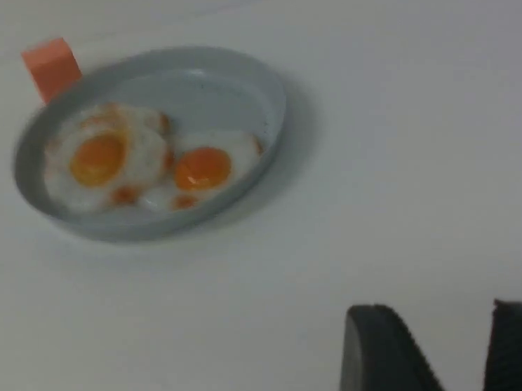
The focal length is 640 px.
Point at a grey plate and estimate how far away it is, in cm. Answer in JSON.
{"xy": [217, 92], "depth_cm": 46.6}
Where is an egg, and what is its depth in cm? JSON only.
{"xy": [217, 155], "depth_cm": 39.6}
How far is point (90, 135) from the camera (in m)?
0.436
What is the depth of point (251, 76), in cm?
45.1
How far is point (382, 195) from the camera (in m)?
0.354
